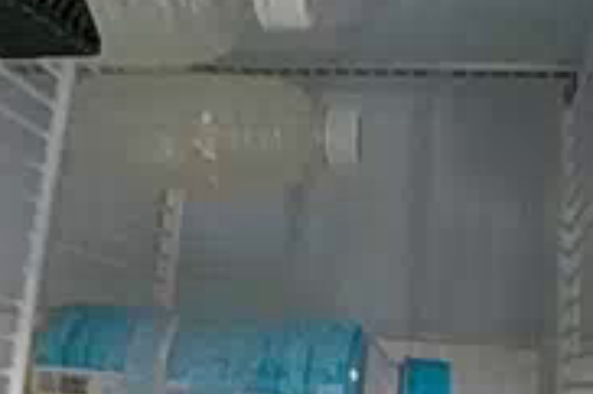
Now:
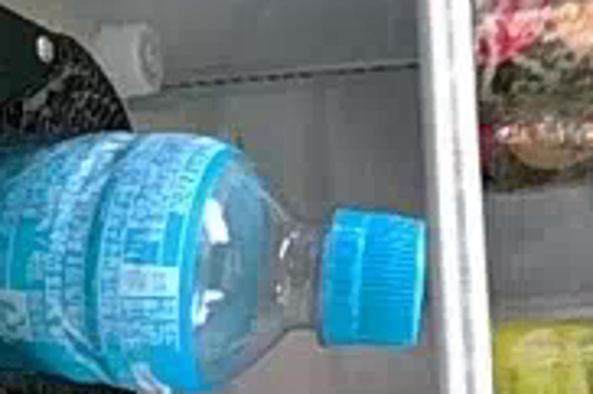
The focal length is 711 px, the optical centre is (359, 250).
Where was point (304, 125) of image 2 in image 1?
[409, 129]
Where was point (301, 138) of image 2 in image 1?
[404, 143]
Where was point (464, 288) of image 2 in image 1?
out of view
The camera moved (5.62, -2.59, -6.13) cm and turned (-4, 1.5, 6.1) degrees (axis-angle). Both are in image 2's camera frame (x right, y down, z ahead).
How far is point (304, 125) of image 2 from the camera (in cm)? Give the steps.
Same point in image 1: (409, 129)
Lens distortion: small
Without the rotation = (409, 129) rotated by (4, -1.5, -6.1) degrees = (375, 74)
Disparity in x = 375 - 304 = 71 px
Pixels from centre = 375 - 359 = 16 px
Depth = (focal length · move right - pixels from centre · move ahead) / disparity = (711 · 5.62 - 16 · (-6.13)) / 71 = (3995.82 - (-98.08)) / 71 = 4093.9 / 71 = 57.7 cm
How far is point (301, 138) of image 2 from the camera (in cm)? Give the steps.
Same point in image 1: (404, 143)
Lens distortion: small
Without the rotation = (404, 143) rotated by (4, -1.5, -6.1) degrees = (371, 89)
Disparity in x = 371 - 301 = 70 px
Pixels from centre = 371 - 359 = 12 px
Depth = (focal length · move right - pixels from centre · move ahead) / disparity = (711 · 5.62 - 12 · (-6.13)) / 70 = (3995.82 - (-73.56)) / 70 = 4069.38 / 70 = 58.1 cm
